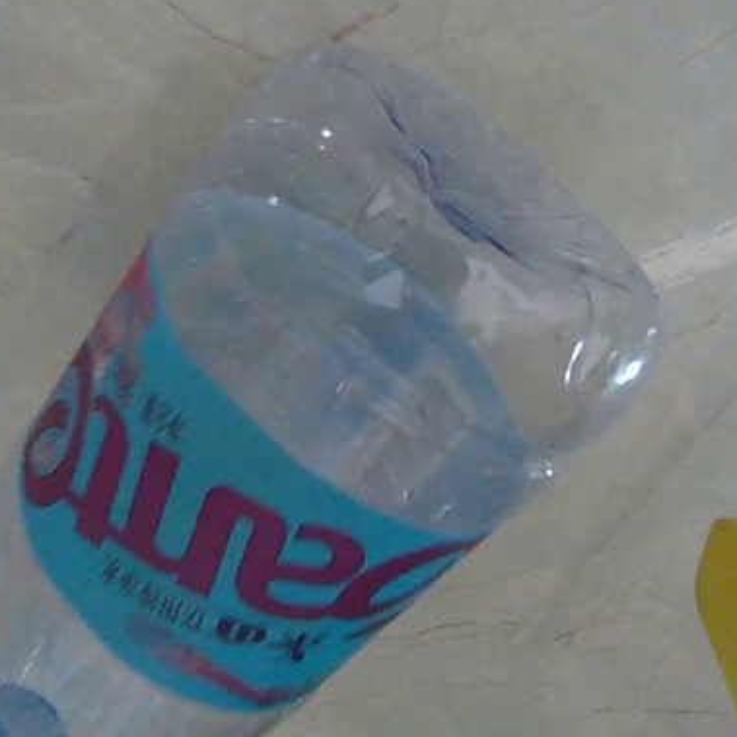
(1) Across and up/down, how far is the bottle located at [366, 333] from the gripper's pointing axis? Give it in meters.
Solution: It's 0.006 meters to the right and 0.025 meters up in the gripper's frame.
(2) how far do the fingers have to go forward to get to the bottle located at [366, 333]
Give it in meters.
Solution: The bottle located at [366, 333] is 0.011 meters ahead.
